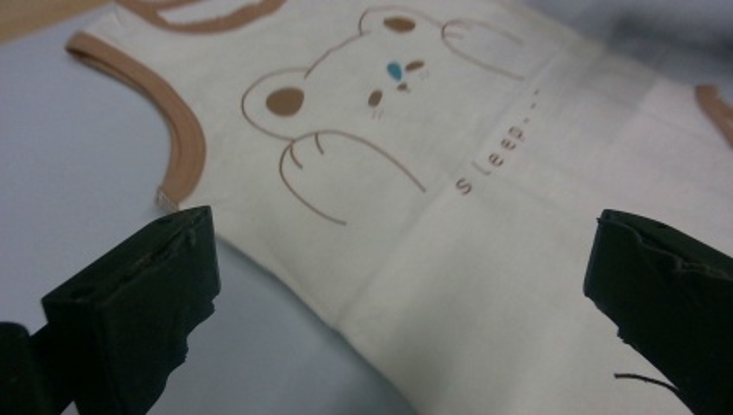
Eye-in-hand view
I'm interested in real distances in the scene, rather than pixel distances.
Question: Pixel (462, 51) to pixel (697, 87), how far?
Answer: about 0.159 metres

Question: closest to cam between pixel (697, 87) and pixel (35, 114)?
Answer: pixel (35, 114)

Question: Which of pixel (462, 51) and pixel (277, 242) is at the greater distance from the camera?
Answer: pixel (462, 51)

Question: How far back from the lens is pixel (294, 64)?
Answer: about 0.230 metres

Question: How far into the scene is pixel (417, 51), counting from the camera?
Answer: about 0.247 metres

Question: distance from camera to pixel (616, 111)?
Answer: about 0.228 metres

